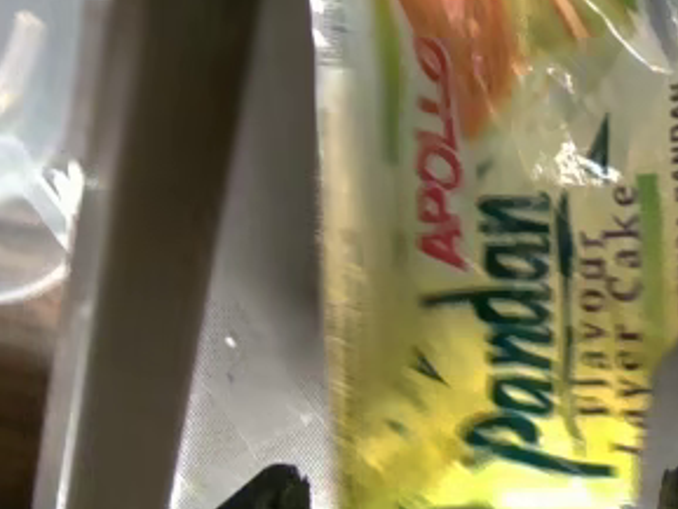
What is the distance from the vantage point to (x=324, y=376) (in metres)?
0.125

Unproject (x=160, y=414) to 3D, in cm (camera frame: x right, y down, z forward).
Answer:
(-2.8, 2.6, 13.1)

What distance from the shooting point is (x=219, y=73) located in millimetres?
117

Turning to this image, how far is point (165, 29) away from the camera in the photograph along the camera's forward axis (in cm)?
11.3

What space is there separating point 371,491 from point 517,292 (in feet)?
0.104

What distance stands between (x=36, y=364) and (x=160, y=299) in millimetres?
24

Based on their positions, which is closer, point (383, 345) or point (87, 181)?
point (383, 345)

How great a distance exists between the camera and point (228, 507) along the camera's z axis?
83mm

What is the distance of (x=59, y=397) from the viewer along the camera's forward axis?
13.3 cm

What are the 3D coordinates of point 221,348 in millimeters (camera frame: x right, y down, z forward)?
(-18, 15, 127)

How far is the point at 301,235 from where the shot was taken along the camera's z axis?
121mm

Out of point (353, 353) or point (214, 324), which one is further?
point (214, 324)

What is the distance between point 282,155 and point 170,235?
0.85 inches

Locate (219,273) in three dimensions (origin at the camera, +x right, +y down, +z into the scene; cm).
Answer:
(-1.8, 0.3, 12.4)

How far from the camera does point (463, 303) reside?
0.331 ft

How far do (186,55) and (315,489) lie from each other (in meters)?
0.072

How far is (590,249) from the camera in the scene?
98 mm

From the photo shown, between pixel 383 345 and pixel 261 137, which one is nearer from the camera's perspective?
pixel 383 345

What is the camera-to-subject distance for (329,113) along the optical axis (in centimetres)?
9.4

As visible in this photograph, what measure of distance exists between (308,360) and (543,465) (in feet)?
0.136
